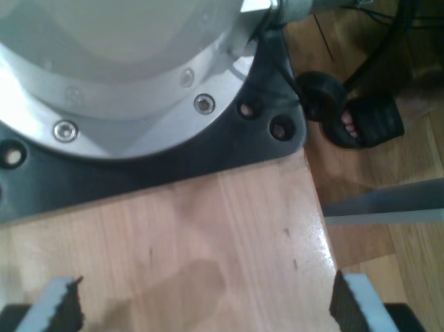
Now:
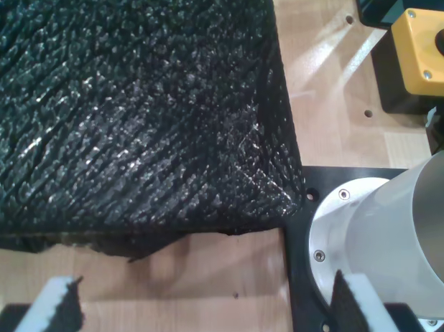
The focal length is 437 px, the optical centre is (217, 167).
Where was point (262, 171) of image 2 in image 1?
out of view
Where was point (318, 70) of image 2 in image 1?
out of view
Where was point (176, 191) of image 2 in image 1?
out of view
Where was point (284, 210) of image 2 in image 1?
out of view
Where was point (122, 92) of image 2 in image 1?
out of view
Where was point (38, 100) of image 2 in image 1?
out of view
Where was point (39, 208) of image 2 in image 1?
out of view
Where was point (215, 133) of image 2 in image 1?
out of view
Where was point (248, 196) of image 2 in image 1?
out of view
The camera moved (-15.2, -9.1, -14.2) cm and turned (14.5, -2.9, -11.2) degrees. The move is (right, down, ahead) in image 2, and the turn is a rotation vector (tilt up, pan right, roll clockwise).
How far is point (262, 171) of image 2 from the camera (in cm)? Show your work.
Match in image 1: out of view, so can't triangulate
Depth by eye ~ 24.6 cm
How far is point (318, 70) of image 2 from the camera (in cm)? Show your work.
Match in image 1: out of view, so can't triangulate
Depth by eye ~ 39.8 cm
